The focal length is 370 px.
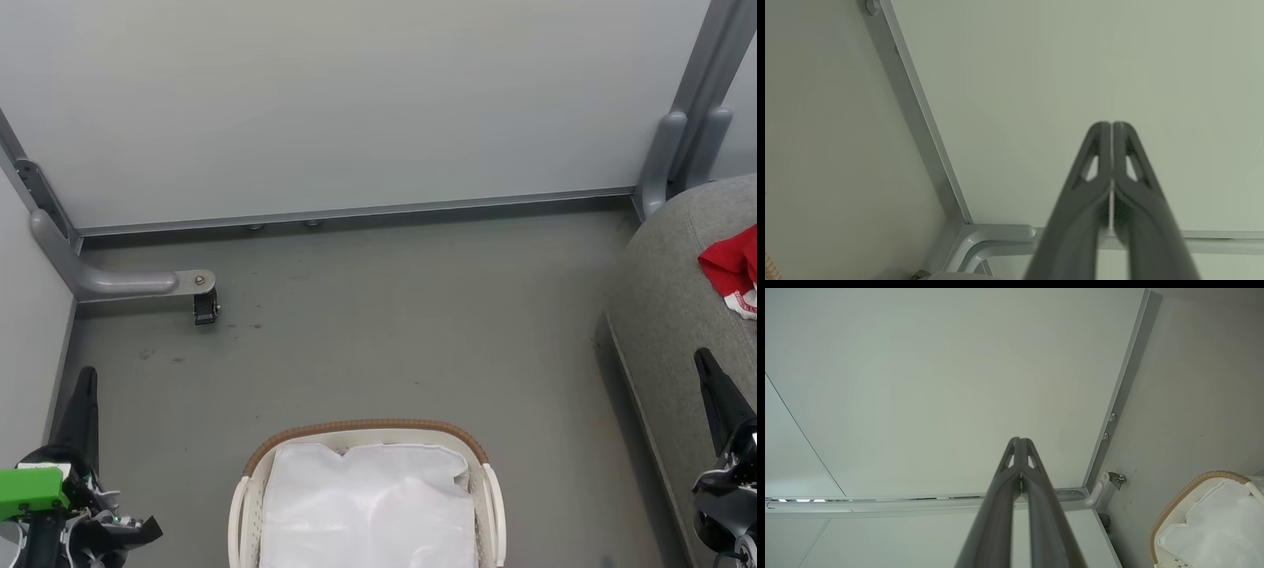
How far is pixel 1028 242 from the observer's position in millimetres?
951

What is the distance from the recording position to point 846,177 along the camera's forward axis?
28.20 inches

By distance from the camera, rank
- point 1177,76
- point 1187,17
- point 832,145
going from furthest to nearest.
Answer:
point 832,145 → point 1177,76 → point 1187,17

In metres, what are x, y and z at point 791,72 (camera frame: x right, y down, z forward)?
(-0.319, -0.101, 0.609)

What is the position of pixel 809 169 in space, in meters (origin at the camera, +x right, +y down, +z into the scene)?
(-0.307, 0.042, 0.644)

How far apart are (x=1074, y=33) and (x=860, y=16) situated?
39.6 cm

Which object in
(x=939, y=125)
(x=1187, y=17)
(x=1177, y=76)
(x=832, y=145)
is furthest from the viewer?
(x=939, y=125)

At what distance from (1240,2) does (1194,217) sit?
486 mm

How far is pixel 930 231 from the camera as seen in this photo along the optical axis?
96.0 cm

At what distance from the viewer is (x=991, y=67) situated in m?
0.699

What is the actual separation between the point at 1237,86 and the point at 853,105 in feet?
2.214

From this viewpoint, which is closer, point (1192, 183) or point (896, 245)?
point (1192, 183)

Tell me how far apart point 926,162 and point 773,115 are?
0.387 metres

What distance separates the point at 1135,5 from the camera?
1.804ft

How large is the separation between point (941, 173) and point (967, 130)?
0.235m

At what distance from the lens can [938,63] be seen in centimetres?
72.7

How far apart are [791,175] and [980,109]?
1.028 ft

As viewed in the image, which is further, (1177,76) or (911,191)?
(911,191)

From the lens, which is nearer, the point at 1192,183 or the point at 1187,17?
the point at 1187,17

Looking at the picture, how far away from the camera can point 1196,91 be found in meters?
0.601

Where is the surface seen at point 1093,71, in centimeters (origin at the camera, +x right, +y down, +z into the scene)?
(14.1, -12.3, 64.1)

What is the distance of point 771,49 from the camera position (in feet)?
1.901

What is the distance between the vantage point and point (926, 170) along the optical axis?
0.936m
